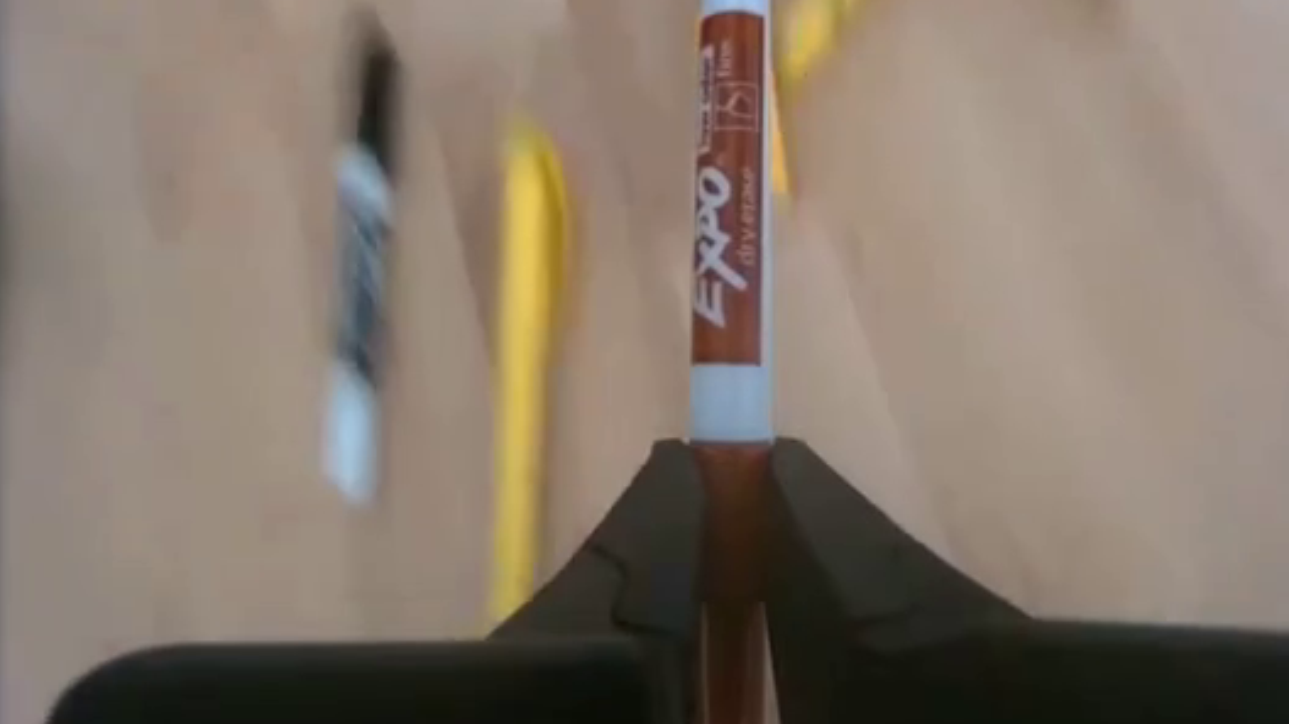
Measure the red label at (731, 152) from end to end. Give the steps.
Physical span ≈ 4.9 cm
Endpoints: (727, 363), (735, 14)
Span in the image = √((735 − 727)² + (363 − 14)²) = 349 px
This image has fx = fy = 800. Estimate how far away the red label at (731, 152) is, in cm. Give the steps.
Depth = focal length × physical span / span in the image = 800 × 4.9 / 349 = 11.2 cm
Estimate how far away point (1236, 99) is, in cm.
19.9
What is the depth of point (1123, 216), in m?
0.20
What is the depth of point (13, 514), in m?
0.22
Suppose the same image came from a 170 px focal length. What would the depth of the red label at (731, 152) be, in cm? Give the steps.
Depth = focal length × physical span / span in the image = 170 × 4.9 / 349 = 2.4 cm
